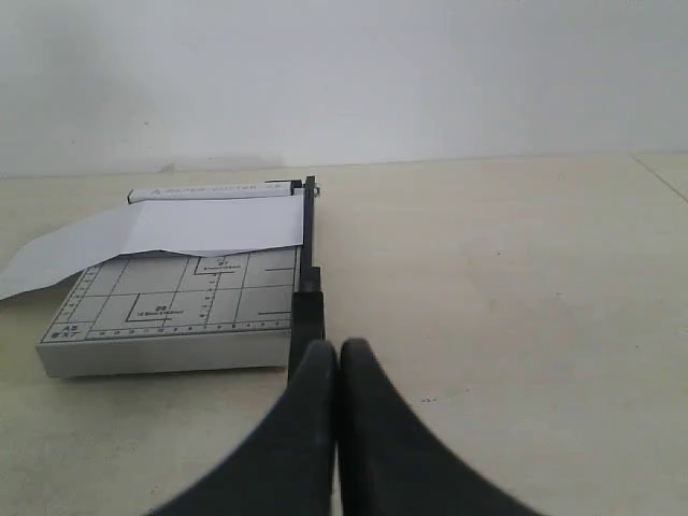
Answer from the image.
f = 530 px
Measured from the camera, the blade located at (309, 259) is 44 centimetres away.
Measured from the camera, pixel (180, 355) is 38 centimetres away.
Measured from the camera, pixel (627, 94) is 65 centimetres away.
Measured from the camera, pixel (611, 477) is 31 centimetres away.
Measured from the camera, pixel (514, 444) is 33 centimetres away.
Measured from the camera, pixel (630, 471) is 32 centimetres away.
